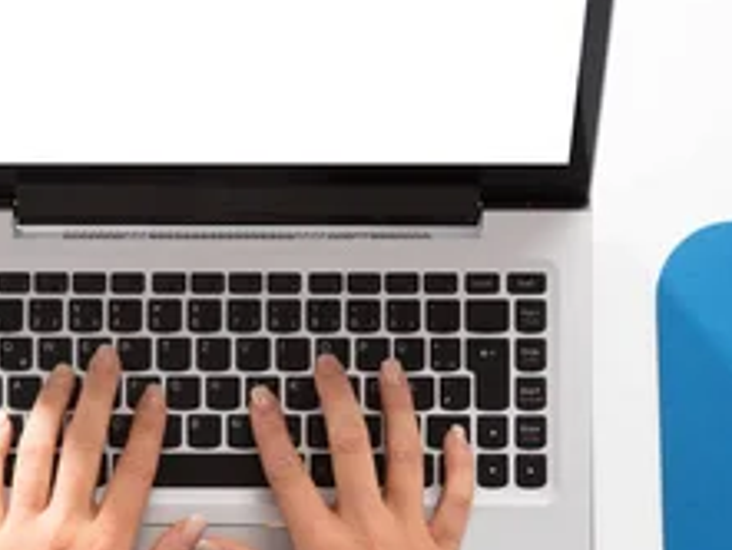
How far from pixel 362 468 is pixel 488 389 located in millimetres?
78

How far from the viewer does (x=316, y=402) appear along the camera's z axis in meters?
0.83

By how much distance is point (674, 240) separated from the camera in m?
0.88

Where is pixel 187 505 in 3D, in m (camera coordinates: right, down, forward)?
(-0.09, 0.12, 0.82)

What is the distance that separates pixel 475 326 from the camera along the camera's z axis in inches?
33.1

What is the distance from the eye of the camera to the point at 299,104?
31.2 inches

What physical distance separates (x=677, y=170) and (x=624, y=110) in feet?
0.14

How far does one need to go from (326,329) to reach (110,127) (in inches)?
5.9

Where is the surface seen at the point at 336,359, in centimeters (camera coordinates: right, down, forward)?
(-2, 4, 83)

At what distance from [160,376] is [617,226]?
0.26 meters

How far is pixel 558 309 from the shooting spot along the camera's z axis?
33.2 inches

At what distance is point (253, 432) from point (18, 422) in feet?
0.40

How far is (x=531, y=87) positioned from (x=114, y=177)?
8.3 inches

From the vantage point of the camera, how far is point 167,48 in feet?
2.51

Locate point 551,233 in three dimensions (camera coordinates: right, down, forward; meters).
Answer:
(0.10, -0.02, 0.85)

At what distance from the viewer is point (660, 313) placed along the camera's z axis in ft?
2.87

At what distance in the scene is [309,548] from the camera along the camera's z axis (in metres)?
0.80

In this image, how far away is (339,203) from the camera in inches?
32.6
